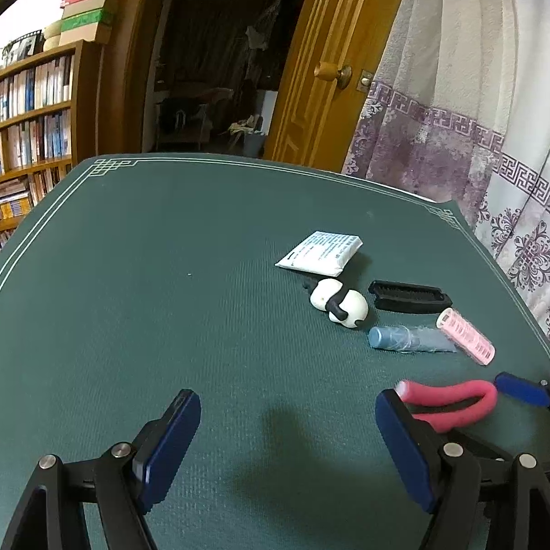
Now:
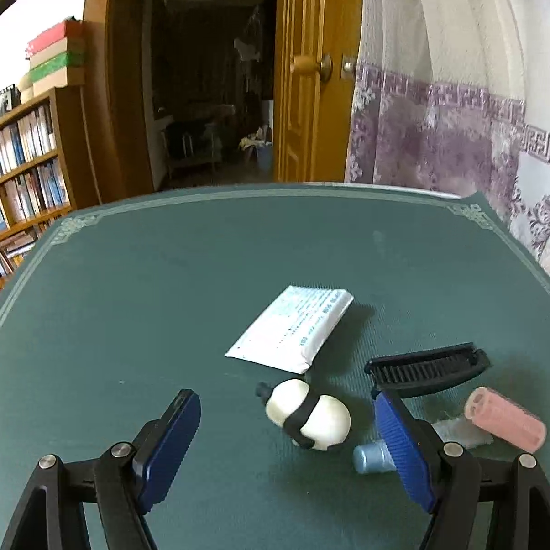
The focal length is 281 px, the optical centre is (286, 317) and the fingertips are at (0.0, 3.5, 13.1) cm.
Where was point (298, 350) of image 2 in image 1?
[334, 261]
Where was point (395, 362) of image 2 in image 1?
[390, 286]
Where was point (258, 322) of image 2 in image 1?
[299, 248]
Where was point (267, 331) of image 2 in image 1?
[308, 251]
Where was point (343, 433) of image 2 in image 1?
[364, 314]
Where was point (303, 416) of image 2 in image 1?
[340, 297]
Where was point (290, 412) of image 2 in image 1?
[332, 295]
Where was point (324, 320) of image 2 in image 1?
[347, 249]
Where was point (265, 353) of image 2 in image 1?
[309, 263]
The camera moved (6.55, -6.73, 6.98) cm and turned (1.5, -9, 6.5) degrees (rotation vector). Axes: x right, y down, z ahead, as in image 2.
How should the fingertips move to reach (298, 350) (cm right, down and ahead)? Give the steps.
Match in image 1: (334, 261)
Lens distortion: small
With the camera's turn undone = (334, 261) rotated by (-1.5, 9, -6.5) degrees = (374, 259)
Parallax in y = 259 − 350 = -91 px
Pixels from centre = 259 − 317 = -58 px
Depth = (focal length × move down − pixels from centre × move ahead) ÷ parallax = (281 × (-6.73) − (-58) × 6.98) ÷ (-91) = (-1891.13 − (-404.84)) ÷ (-91) = -1486.29 ÷ (-91) = 16.3 cm
Right of the camera = (x − centre x) × depth ÷ focal length = (298 − 286) × 16.3 ÷ 281 = 0.7 cm
Down from the camera = (y − centre y) × depth ÷ focal length = (350 − 317) × 16.3 ÷ 281 = 1.9 cm
From the fingertips = (right, down, depth) − fingertips = (0.7, 1.9, 16.3) − (0.0, 3.5, 13.1) = (0.7, -1.6, 3.2) cm
Would the fingertips close on that exact spot? no
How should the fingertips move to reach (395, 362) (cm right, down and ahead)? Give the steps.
Match in image 1: (390, 286)
Lens distortion: small
With the camera's turn undone = (390, 286) rotated by (-1.5, 9, -6.5) degrees = (439, 276)
Parallax in y = 276 − 362 = -86 px
Pixels from centre = 276 − 317 = -41 px
Depth = (focal length × move down − pixels from centre × move ahead) ÷ parallax = (281 × (-6.73) − (-41) × 6.98) ÷ (-86) = (-1891.13 − (-286.18)) ÷ (-86) = -1604.95 ÷ (-86) = 18.7 cm
Right of the camera ≈ 7.6 cm
Down from the camera ≈ 3.2 cm
From the fingertips = (right, down, depth) − fingertips = (7.6, 3.2, 18.7) − (0.0, 3.5, 13.1) = (7.6, -0.3, 5.6) cm
Would the fingertips close on that exact spot? no
